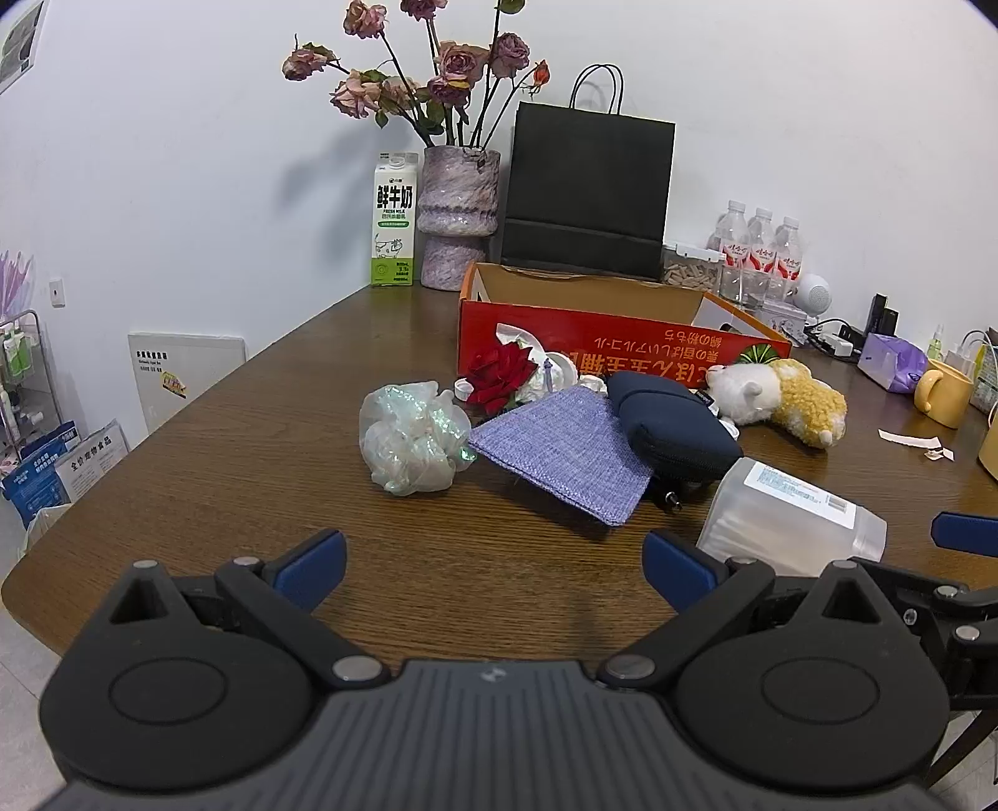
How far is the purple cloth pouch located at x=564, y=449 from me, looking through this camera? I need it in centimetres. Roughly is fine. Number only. 27
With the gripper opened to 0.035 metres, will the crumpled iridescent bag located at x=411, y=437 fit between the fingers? no
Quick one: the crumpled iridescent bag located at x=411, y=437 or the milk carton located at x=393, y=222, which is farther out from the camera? milk carton
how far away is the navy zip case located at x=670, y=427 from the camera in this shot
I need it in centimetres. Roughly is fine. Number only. 25
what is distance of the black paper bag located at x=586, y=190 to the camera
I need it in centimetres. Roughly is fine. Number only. 67
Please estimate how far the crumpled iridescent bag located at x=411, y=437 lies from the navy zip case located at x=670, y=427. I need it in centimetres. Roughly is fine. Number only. 14
